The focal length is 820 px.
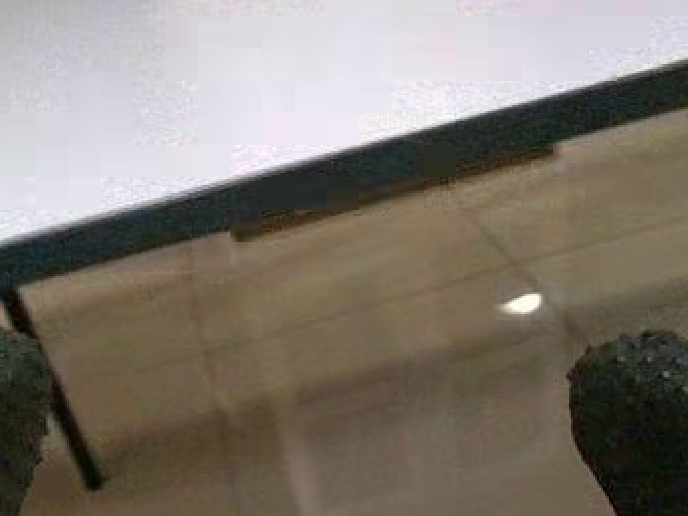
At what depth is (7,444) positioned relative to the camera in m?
0.08

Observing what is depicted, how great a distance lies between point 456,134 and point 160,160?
0.323 ft

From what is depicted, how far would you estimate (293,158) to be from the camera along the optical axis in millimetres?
259

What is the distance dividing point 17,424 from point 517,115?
0.21 metres

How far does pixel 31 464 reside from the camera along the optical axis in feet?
0.30

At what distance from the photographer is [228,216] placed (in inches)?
10.26

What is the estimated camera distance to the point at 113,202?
25.4 centimetres

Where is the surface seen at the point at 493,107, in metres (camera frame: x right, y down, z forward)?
(0.046, -0.047, 0.264)

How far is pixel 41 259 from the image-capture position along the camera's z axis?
9.93 inches

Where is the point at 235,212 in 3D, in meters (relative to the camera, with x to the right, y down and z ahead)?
(-0.036, -0.014, 0.261)

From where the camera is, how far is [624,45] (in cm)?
28.6

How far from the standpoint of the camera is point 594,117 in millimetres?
276

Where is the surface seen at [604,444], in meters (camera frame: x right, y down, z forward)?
(0.031, 0.022, 0.099)

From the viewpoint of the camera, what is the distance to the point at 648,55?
27.7 centimetres
